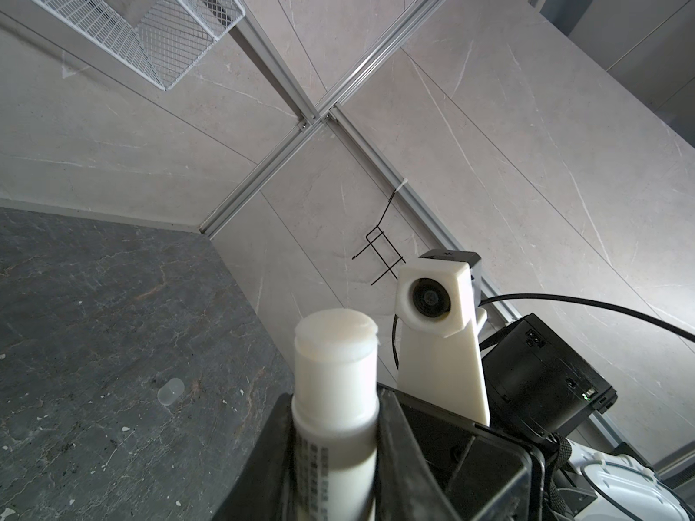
Looking at this photo, what's the depth of the uncapped white glue stick at (x=336, y=355)? -> It's about 7.2 cm away.
Looking at this photo, what's the depth of point (x=619, y=397)? -> It's about 61.7 cm away.
Looking at this photo, what's the depth of point (x=247, y=84)? -> It's about 54.8 cm away.
Looking at this photo, what's the depth of point (x=92, y=408)? -> It's about 33.8 cm away.
Looking at this photo, what's the depth of point (x=81, y=142)? -> It's about 42.4 cm away.
